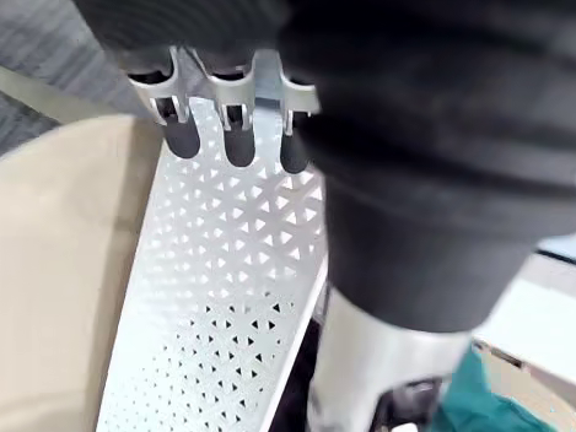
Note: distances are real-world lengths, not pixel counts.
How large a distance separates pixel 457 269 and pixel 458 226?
0.012 meters

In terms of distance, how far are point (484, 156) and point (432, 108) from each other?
0.011 metres

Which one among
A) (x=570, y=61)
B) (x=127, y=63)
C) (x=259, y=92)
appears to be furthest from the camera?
(x=259, y=92)

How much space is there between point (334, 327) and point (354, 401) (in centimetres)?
2.3

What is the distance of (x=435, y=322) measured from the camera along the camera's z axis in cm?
8.0

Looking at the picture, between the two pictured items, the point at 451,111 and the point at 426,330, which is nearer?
the point at 451,111

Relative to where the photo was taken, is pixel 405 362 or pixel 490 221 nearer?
pixel 490 221

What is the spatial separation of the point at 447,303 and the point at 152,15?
0.085 meters

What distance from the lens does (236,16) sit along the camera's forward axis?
72 mm

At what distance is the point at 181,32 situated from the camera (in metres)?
0.082

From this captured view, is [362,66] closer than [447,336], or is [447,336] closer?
[362,66]

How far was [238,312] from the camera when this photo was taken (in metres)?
0.166

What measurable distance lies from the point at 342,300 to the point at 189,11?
71 mm

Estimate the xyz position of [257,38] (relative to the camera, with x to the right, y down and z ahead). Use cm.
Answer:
(-0.6, -3.6, 7.6)

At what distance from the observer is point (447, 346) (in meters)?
0.087

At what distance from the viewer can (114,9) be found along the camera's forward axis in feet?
0.256

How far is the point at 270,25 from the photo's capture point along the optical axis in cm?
7.0

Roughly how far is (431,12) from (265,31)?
0.109ft

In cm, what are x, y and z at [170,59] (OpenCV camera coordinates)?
(-3.5, -4.6, 11.1)

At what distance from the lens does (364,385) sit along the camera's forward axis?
9.5 centimetres

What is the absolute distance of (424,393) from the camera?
0.098 metres

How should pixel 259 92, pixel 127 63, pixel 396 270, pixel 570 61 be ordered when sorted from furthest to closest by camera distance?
pixel 259 92 > pixel 127 63 > pixel 396 270 > pixel 570 61

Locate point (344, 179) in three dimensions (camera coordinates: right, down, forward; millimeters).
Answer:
(10, -6, 66)
